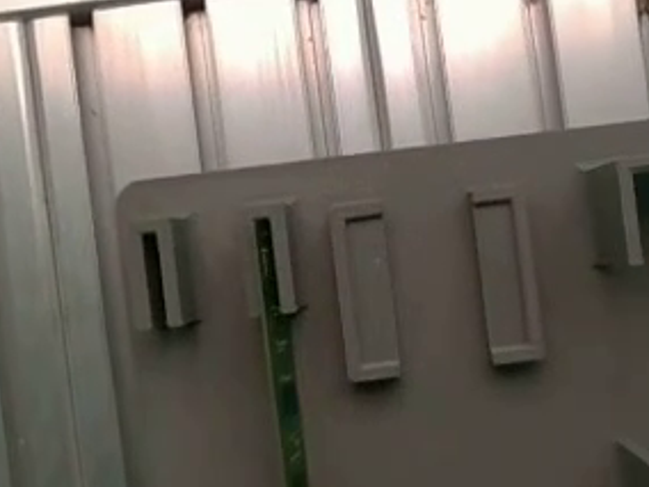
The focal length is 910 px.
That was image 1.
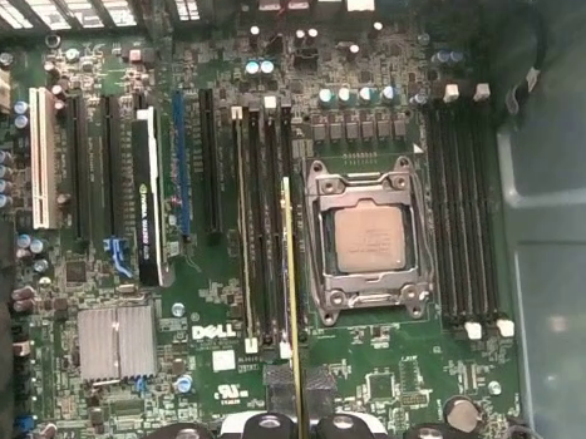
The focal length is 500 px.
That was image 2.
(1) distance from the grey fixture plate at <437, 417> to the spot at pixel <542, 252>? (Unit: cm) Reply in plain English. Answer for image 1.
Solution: I'd say 6.6 centimetres.
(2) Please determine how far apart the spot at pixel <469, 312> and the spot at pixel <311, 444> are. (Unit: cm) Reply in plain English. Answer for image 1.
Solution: Somewhere around 7.0 centimetres.
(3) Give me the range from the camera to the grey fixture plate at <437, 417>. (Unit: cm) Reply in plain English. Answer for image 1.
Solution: Close to 30.6 centimetres.
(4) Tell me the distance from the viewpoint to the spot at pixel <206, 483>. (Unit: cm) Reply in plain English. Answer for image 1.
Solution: Roughly 31.2 centimetres.
